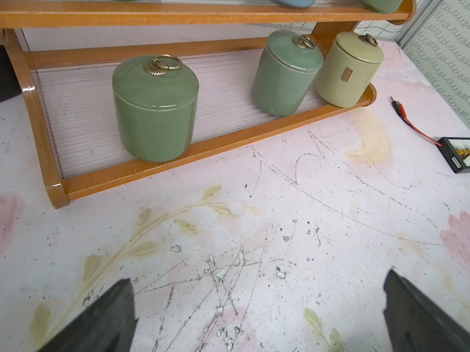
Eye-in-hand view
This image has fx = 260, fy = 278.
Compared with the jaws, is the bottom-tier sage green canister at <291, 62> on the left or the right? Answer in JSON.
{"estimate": "right"}
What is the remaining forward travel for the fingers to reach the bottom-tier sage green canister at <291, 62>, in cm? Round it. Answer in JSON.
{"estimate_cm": 27}
